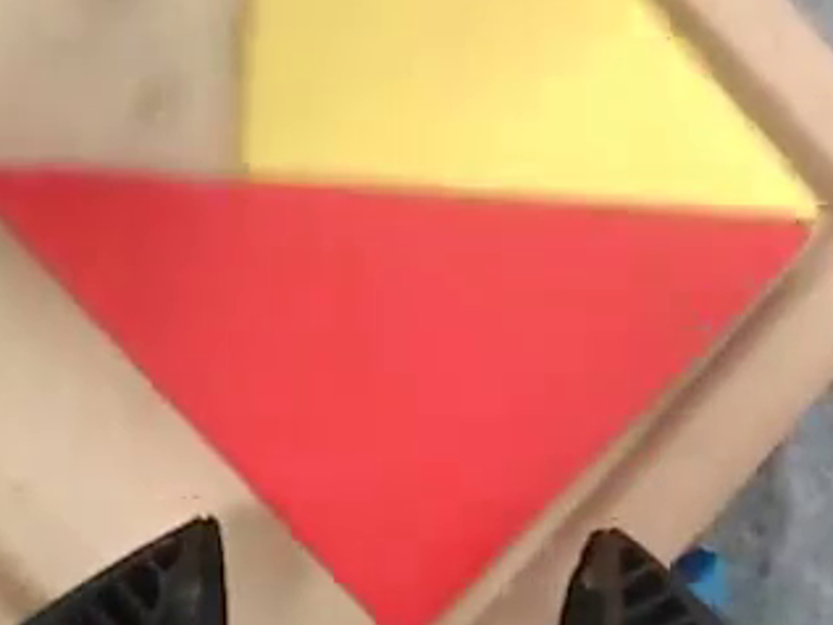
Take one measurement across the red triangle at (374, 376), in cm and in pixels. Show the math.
Real size ~ 4.7 cm
Edge pixels: (358, 599), (388, 191)
Size in the image = sqrt((388 - 358)**2 + (599 - 191)**2) = 409 px
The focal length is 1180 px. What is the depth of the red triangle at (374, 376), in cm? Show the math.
Distance from the camera = focal length * real size / size in the image = 1180 * 4.7 / 409 = 13.6 cm
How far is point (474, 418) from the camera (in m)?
0.139
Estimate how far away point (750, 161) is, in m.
0.148
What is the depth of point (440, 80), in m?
0.137
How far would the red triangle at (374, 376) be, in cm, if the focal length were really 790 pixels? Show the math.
Distance from the camera = focal length * real size / size in the image = 790 * 4.7 / 409 = 9.1 cm
